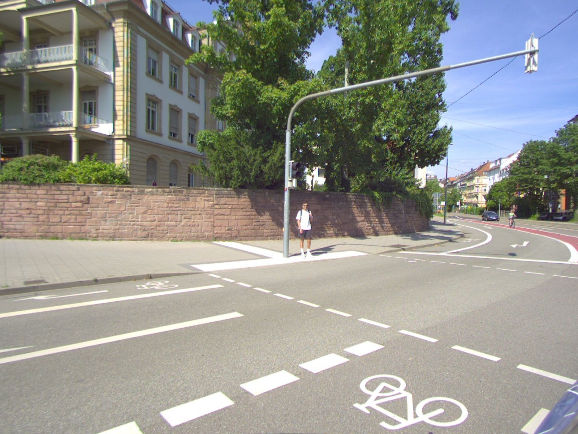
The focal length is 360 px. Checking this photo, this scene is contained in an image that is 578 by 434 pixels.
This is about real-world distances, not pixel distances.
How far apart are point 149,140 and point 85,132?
5.11 m

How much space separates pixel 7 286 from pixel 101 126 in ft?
76.7

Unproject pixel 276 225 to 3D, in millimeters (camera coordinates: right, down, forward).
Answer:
(-600, 392, 17191)

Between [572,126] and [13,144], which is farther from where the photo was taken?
[572,126]

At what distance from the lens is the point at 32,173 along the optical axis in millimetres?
14369

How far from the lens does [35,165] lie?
576 inches

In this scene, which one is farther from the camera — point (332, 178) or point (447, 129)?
point (447, 129)

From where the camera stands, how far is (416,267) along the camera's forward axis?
10.2 m

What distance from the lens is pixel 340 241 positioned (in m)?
17.2

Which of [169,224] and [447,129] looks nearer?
[169,224]

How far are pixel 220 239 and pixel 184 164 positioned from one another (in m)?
19.7

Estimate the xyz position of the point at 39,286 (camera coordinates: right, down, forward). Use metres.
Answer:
(-4.88, 1.30, 7.07)

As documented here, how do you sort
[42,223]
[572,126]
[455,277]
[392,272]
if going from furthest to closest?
1. [572,126]
2. [42,223]
3. [392,272]
4. [455,277]

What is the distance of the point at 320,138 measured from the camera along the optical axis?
1631 centimetres

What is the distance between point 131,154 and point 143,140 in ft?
5.63

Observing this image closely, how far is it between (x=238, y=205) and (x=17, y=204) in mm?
8745

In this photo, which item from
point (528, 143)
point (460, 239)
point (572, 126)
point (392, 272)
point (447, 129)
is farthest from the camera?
point (528, 143)

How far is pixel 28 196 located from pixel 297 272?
39.3 ft

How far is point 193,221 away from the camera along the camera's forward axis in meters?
15.7

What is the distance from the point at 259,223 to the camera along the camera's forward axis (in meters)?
16.8

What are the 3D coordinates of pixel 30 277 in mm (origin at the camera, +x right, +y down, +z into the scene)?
(-5466, 1223, 7645)

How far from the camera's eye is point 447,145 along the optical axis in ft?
106

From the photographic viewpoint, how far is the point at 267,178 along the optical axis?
51.3ft
